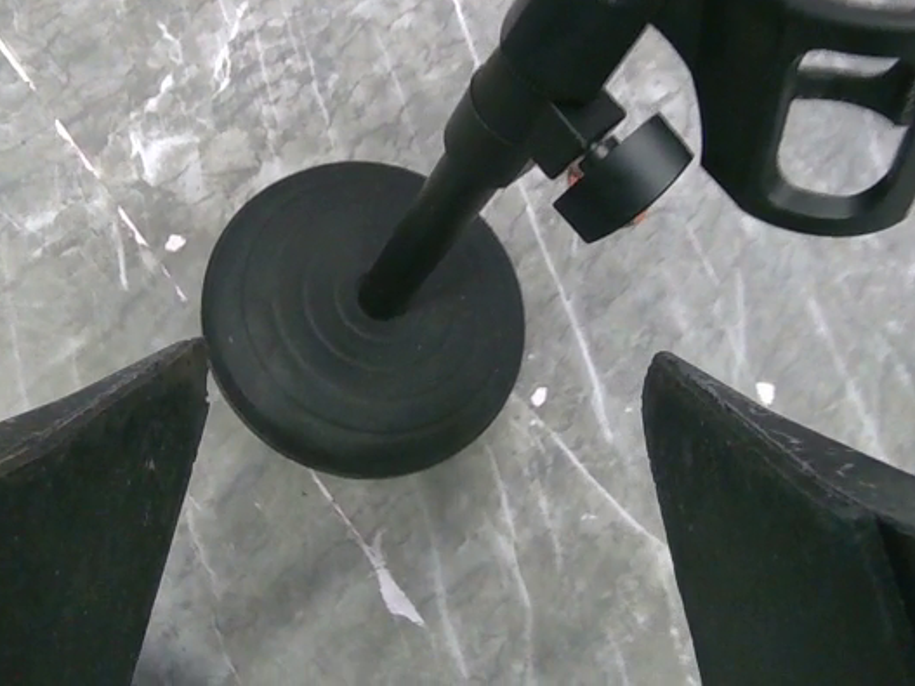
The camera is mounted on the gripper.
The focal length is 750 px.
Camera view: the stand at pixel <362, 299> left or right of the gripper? left
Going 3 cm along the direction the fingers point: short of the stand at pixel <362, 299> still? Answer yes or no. yes
